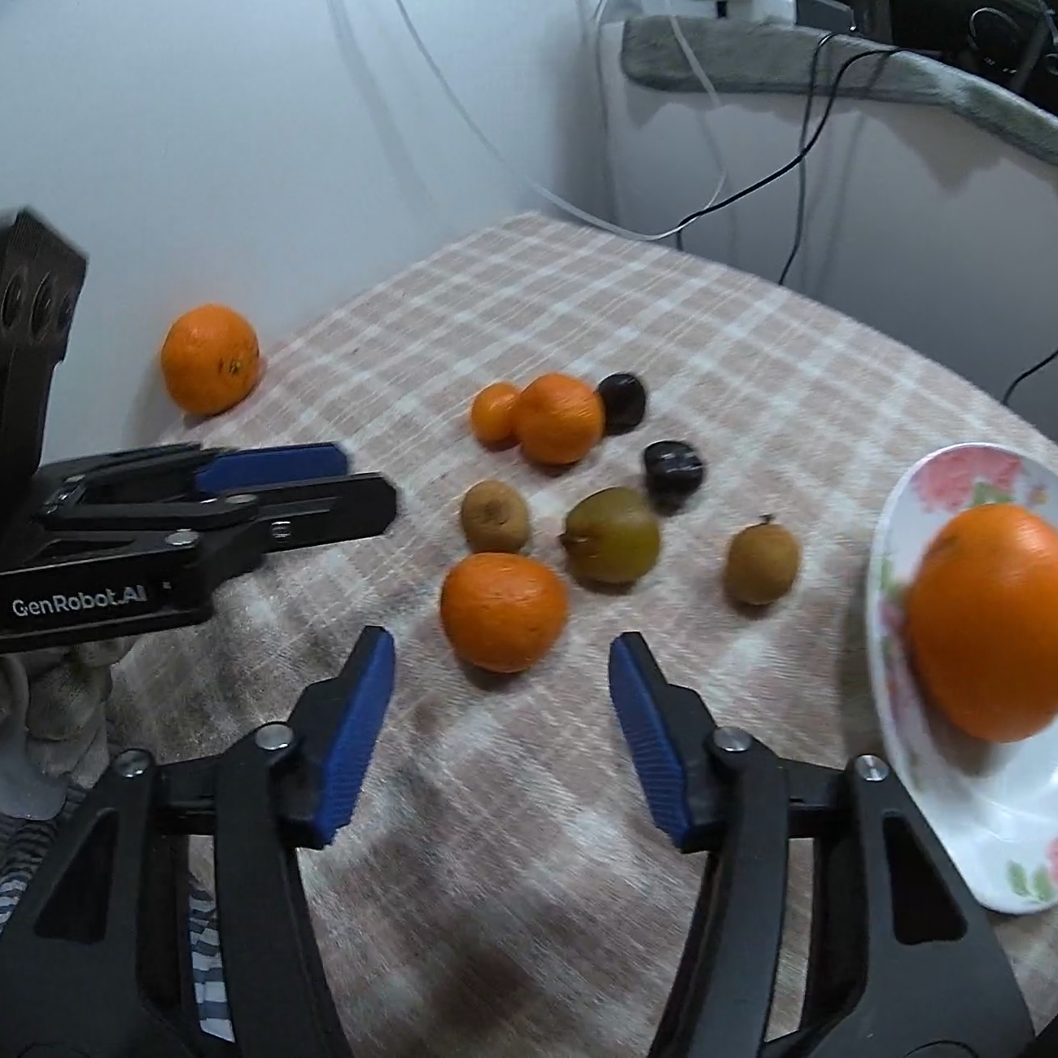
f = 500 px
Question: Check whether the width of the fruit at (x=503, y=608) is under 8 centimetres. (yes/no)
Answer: yes

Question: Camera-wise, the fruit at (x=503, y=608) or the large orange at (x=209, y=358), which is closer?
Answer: The fruit.

